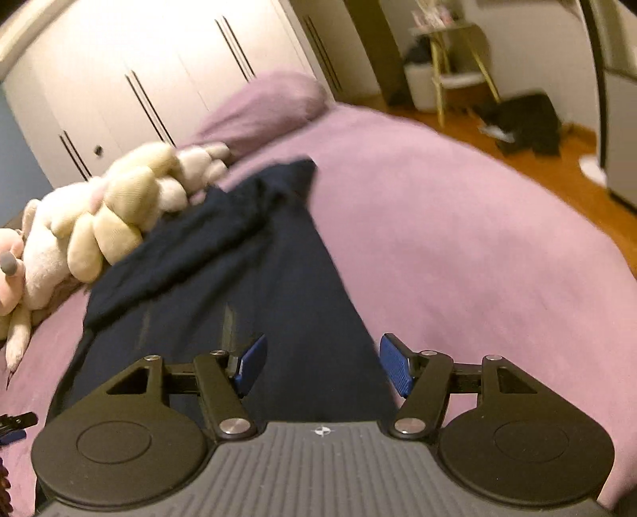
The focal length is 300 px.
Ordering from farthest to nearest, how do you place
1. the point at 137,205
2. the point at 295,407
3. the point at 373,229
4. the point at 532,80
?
the point at 532,80, the point at 137,205, the point at 373,229, the point at 295,407

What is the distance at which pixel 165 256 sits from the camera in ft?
1.462

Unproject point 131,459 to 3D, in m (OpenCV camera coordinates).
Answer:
(-0.036, 0.036, 0.039)

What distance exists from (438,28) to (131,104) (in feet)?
7.296

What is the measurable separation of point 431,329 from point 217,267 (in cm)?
27.1

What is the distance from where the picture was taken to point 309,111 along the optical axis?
84.6 cm

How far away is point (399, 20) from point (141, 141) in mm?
2526

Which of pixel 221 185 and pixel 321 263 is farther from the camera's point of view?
pixel 221 185

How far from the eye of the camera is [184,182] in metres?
0.786

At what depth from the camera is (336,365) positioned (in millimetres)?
196

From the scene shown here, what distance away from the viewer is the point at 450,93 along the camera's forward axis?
5.385 feet

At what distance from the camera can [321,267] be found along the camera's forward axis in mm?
281

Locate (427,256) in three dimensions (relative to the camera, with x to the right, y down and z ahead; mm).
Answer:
(91, -11, 249)

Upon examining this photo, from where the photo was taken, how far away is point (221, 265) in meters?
0.359

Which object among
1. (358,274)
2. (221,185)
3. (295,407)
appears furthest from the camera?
(221,185)

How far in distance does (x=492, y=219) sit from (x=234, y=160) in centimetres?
83.0

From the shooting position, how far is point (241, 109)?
33.08 inches

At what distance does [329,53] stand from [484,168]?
3749mm

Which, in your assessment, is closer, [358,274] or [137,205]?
[358,274]

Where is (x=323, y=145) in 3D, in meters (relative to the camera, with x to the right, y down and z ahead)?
(0.001, -0.280, 0.633)

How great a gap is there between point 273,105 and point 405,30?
2.282 meters

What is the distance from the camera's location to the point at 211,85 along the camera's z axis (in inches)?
69.77

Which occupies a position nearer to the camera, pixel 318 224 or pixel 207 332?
pixel 207 332
